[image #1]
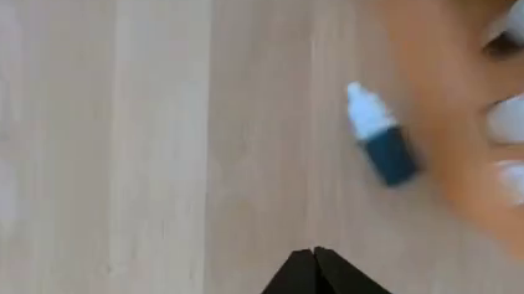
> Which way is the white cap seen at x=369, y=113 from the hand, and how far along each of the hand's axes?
Right 3.5 centimetres / up 2.5 centimetres / forward 9.2 centimetres
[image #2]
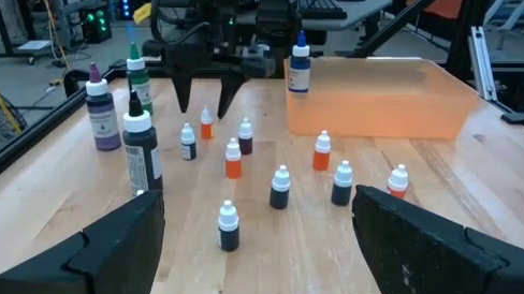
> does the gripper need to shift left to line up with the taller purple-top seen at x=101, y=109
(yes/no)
Yes
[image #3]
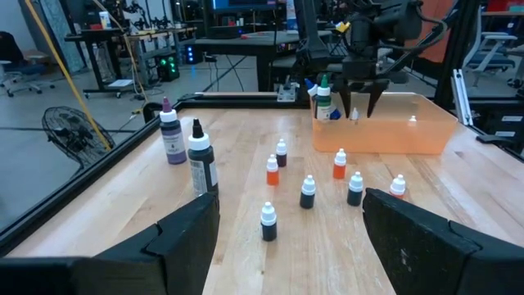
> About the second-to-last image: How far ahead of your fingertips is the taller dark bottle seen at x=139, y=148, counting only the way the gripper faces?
23.5 centimetres
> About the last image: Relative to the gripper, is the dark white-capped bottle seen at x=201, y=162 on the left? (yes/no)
Yes
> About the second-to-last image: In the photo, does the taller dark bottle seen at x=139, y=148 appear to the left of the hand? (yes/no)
Yes
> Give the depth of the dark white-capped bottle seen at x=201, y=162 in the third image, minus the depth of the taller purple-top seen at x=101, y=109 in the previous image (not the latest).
-10.1 centimetres
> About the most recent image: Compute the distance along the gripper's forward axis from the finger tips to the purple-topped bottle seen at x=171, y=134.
34.7 centimetres
